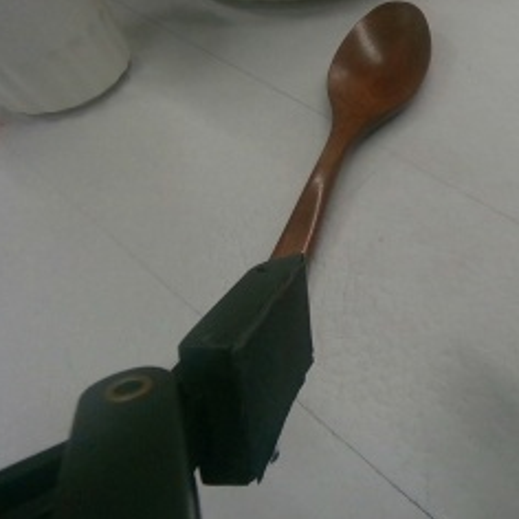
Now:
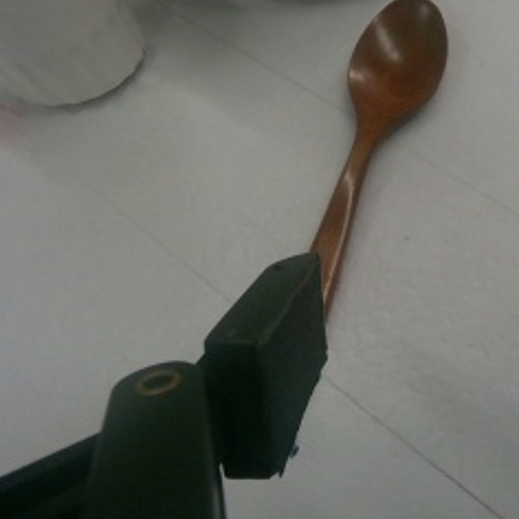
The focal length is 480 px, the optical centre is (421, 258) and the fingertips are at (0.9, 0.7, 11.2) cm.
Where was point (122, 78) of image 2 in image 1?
[104, 87]
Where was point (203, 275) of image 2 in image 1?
[163, 279]
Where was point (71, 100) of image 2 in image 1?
[51, 108]
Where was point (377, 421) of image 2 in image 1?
[335, 436]
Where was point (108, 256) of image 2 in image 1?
[69, 259]
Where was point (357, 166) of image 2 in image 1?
[328, 163]
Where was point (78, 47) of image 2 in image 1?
[55, 51]
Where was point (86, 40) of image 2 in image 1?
[64, 45]
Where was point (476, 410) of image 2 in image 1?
[448, 425]
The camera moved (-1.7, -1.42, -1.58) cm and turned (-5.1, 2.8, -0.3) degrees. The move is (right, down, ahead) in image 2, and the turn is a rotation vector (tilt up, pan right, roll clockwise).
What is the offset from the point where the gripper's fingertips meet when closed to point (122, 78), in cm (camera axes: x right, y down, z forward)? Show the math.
In image 1: (104, 87)
Lens distortion: small
Without the rotation = (104, 87) rotated by (5.1, -2.8, 0.3) degrees = (57, 28)
Parallax in x = 57 - 122 = -65 px
Pixels from centre = 57 - 421 = -364 px
Depth = (focal length · move right - pixels from centre · move ahead) / parallax = (480 · (-1.7) - (-364) · (-1.58)) / (-65) = (-816 - 575.12) / (-65) = -1391.12 / (-65) = 21.4 cm
Right of the camera ≈ -13.5 cm
Down from the camera ≈ -8.1 cm
From the fingertips = (right, down, depth) - fingertips = (-13.5, -8.1, 21.4) - (0.9, 0.7, 11.2) = (-14.4, -8.8, 10.2) cm
Would closing now pinch that exact spot? no
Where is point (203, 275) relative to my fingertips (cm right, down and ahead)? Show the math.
In image 1: (163, 279)
Lens distortion: small
Without the rotation = (163, 279) rotated by (5.1, -2.8, 0.3) degrees = (132, 235)
Parallax in x = 132 - 203 = -71 px
Pixels from centre = 132 - 421 = -289 px
Depth = (focal length · move right - pixels from centre · move ahead) / parallax = (480 · (-1.7) - (-289) · (-1.58)) / (-71) = (-816 - 456.62) / (-71) = -1272.62 / (-71) = 17.9 cm
Right of the camera = (x - centre x) · depth / focal length = (203 - 421) · 17.9 / 480 = -8.1 cm
Down from the camera = (y - centre y) · depth / focal length = (275 - 258) · 17.9 / 480 = 0.6 cm
From the fingertips = (right, down, depth) - fingertips = (-8.1, 0.6, 17.9) - (0.9, 0.7, 11.2) = (-9.0, -0.1, 6.7) cm
Would closing now pinch that exact spot? no
